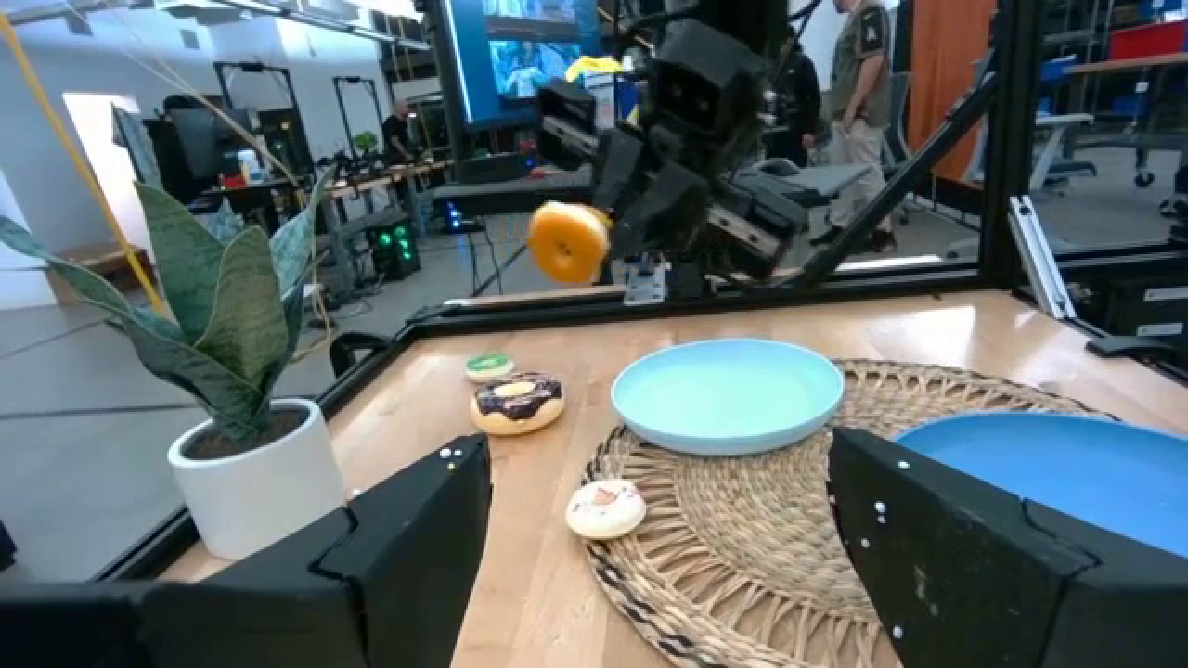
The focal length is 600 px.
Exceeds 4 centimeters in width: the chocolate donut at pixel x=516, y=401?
Yes.
